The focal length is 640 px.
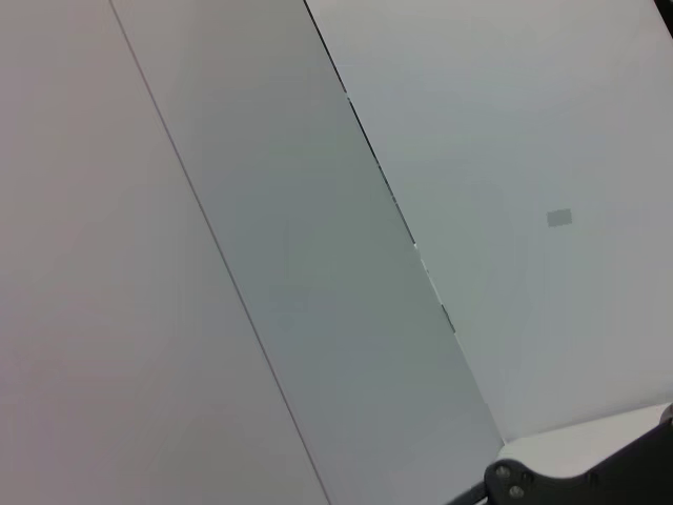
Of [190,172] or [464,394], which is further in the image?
[464,394]

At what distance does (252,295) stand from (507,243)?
42.7cm

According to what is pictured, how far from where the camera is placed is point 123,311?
515 mm

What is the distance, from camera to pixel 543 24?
842 millimetres

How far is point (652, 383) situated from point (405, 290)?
1.127 feet

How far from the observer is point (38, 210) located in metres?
0.49

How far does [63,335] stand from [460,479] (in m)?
0.56

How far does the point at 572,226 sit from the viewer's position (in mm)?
868

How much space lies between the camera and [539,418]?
0.93m

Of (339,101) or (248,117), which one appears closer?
(248,117)

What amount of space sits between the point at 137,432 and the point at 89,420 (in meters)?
0.04

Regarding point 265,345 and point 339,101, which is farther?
point 339,101

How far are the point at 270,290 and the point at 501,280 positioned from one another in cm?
39.9

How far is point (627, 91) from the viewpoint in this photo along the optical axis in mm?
812

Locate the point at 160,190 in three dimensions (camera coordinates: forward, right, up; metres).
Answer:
(0.594, -0.156, 0.060)

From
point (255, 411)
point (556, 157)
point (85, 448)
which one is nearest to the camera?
point (85, 448)

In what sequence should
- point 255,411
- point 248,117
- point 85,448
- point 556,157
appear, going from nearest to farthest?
point 85,448 < point 255,411 < point 248,117 < point 556,157

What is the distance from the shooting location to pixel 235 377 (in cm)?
58.6

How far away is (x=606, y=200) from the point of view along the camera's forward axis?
843mm

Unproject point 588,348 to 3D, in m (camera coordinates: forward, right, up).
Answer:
(0.885, 0.354, -0.128)

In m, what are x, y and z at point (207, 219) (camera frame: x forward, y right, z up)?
(0.634, -0.120, 0.036)

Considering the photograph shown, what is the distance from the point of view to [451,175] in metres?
0.93

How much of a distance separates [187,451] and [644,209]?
0.64 m
